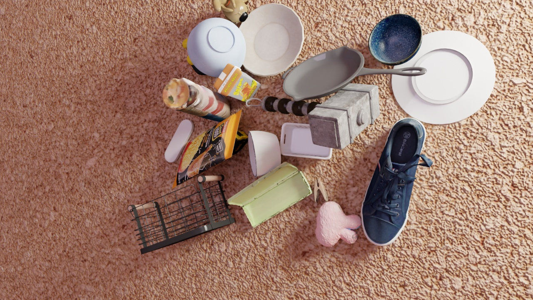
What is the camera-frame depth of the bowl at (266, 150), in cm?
94.4
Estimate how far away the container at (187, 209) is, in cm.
99.2
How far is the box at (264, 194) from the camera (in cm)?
96.0
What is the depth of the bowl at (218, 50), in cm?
94.2
